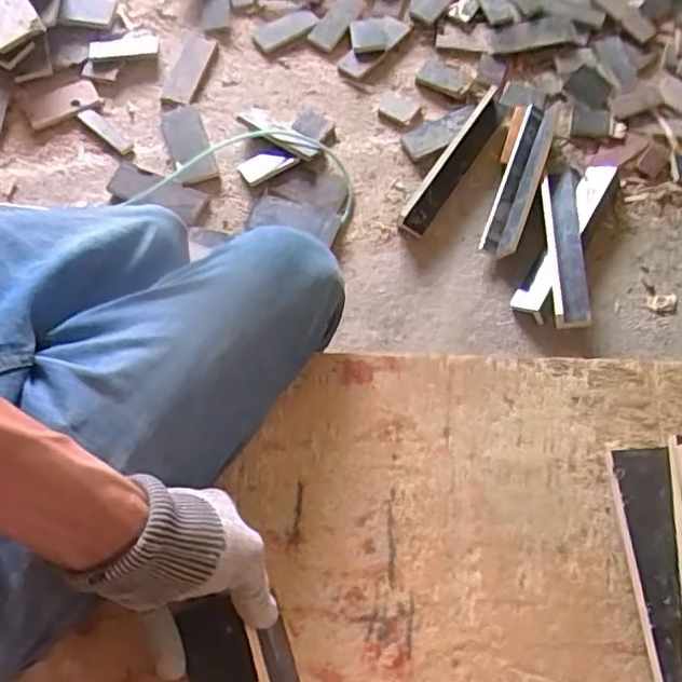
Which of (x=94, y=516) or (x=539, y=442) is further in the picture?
(x=539, y=442)

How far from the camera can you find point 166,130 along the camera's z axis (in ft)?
4.768

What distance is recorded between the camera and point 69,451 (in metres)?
0.344

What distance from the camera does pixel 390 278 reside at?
4.335 feet

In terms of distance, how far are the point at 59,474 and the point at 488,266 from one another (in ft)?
3.688

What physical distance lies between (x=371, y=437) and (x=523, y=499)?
127 millimetres

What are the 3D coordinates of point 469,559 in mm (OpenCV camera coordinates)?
(97, 164, 487)

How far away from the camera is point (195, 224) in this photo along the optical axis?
1372mm

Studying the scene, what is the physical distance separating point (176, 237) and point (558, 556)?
1.651 feet

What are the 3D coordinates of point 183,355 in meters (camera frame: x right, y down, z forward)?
(-0.110, 0.010, 0.456)

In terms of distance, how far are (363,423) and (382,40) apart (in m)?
1.347

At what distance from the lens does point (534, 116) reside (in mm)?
1504

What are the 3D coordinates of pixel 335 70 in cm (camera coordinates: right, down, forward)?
(-1.4, -64.3, 154.5)

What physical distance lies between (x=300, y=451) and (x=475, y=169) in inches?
41.64

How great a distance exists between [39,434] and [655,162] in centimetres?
147.9

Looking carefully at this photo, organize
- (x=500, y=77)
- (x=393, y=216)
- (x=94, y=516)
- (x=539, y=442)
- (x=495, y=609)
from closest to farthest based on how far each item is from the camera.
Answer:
(x=94, y=516), (x=495, y=609), (x=539, y=442), (x=393, y=216), (x=500, y=77)

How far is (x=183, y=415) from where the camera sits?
435 mm

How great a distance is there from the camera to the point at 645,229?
1.396 meters

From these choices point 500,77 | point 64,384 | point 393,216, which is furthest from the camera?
point 500,77

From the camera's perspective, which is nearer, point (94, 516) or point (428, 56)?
point (94, 516)

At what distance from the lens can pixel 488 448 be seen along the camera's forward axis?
0.521m

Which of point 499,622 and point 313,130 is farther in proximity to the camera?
point 313,130

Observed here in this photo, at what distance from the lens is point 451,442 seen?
52.2cm
